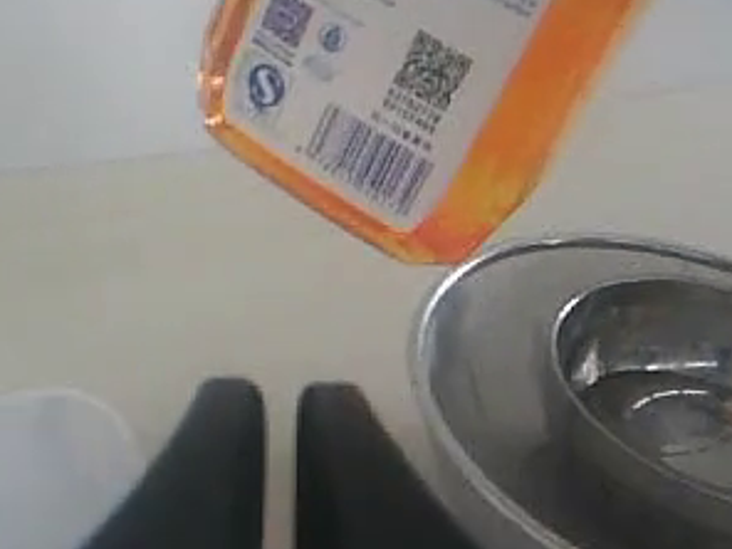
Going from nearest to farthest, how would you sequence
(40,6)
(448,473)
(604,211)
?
(448,473)
(40,6)
(604,211)

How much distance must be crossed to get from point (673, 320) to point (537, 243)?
0.065 meters

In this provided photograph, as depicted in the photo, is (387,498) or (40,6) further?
(40,6)

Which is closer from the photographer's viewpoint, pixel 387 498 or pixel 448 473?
pixel 387 498

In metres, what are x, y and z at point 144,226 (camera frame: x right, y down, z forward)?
(-0.119, -0.026, 0.650)

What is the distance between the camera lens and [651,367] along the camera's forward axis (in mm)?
532

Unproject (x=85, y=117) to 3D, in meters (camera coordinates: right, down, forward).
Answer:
(-0.157, -0.088, 0.670)

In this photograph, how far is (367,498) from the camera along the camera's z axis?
92 millimetres

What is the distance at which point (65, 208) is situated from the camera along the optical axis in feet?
2.142

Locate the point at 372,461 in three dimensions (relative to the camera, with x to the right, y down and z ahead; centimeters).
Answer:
(0.0, 1.5, 9.9)

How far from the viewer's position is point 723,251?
2.331 feet

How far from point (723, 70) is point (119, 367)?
1.800 ft

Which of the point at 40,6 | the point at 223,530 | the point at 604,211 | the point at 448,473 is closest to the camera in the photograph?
the point at 223,530

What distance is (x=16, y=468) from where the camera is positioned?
1.589 feet

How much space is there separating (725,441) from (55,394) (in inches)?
10.87

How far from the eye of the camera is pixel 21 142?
66.3 cm

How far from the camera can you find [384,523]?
0.292 feet

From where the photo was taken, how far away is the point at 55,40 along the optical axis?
2.077 feet

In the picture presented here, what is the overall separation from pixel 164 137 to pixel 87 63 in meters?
0.072

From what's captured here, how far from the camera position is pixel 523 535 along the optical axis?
402 millimetres

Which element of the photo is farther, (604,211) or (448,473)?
(604,211)

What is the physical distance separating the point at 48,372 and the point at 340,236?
0.630 feet
